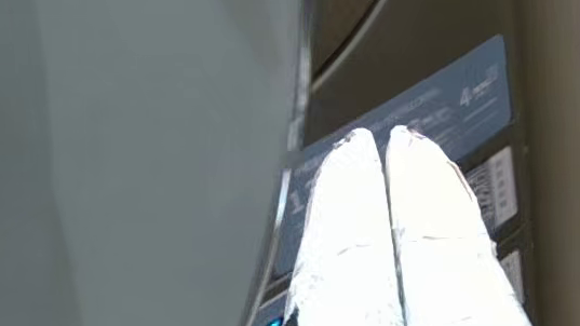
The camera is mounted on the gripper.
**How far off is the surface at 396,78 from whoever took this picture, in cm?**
58.9

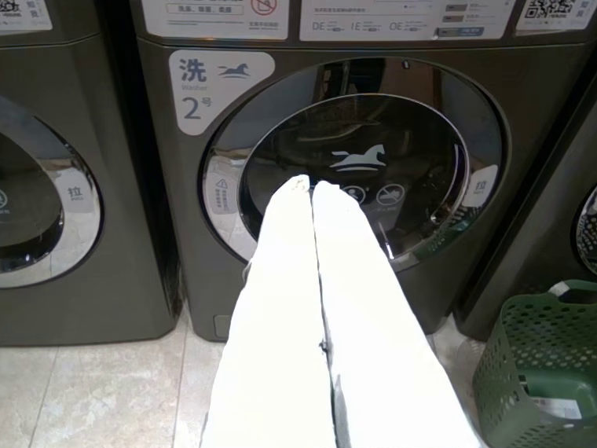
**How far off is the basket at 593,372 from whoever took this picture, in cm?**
133.8

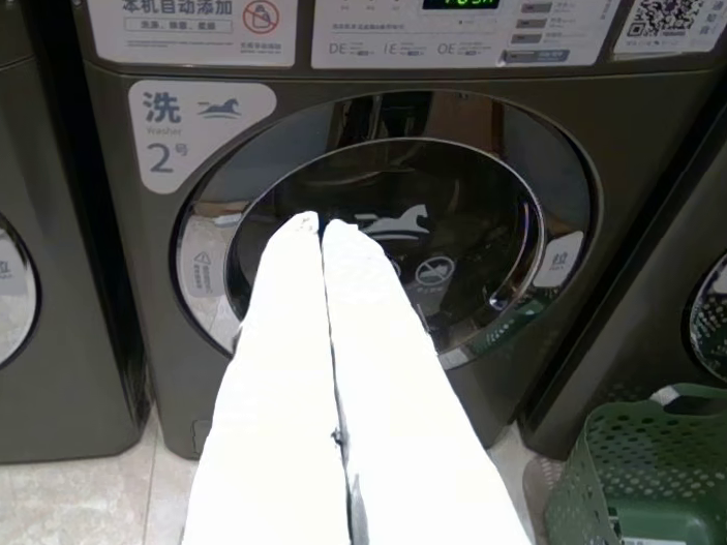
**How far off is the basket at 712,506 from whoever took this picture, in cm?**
134.9

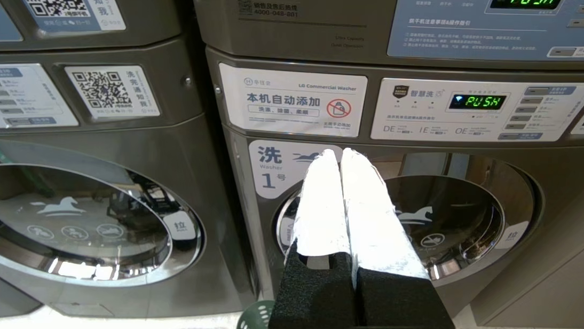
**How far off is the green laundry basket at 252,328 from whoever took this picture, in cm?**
96.8

